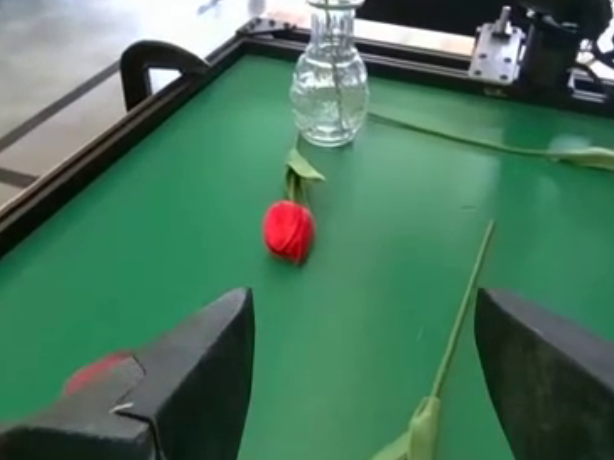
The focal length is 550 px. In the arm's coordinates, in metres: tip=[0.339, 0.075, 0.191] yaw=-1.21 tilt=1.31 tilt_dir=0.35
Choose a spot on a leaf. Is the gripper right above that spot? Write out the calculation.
Leaf: at (299, 164)
Going straight down, the gripper lands: below the picture
Offset right in the picture: about -0.018 m
Offset up in the picture: about 0.324 m
Picture right, in the arm's axes = (cos(yaw), sin(yaw)) = (cos(-1.21), sin(-1.21)) = (0.353, -0.936)
Picture up, in the arm's axes = (-sin(yaw), cos(yaw)) = (0.936, 0.353)
Move = offset right * picture right + offset up * picture up = -0.018 * (0.353, -0.936) + 0.324 * (0.936, 0.353) = (0.297, 0.131) m
New position = tip + move = (0.339, 0.075) + (0.297, 0.131) = (0.636, 0.206) m
Distance to move = sqrt(0.297^2 + 0.131^2) = 0.325 m
Lined up (within 0.02 m)? 0.325 >= 0.02, so no
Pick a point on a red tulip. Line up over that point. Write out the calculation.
Red tulip: at (287, 219)
Going straight down, the gripper lands: below the picture
Offset right in the picture: about -0.024 m
Offset up in the picture: about 0.244 m
Picture right, in the arm's axes = (cos(yaw), sin(yaw)) = (cos(-1.21), sin(-1.21)) = (0.353, -0.936)
Picture up, in the arm's axes = (-sin(yaw), cos(yaw)) = (0.936, 0.353)
Move = offset right * picture right + offset up * picture up = -0.024 * (0.353, -0.936) + 0.244 * (0.936, 0.353) = (0.220, 0.109) m
New position = tip + move = (0.339, 0.075) + (0.220, 0.109) = (0.559, 0.184) m
Distance to move = sqrt(0.220^2 + 0.109^2) = 0.246 m
Lined up before moving (within 0.02 m)? 0.246 >= 0.02, so no
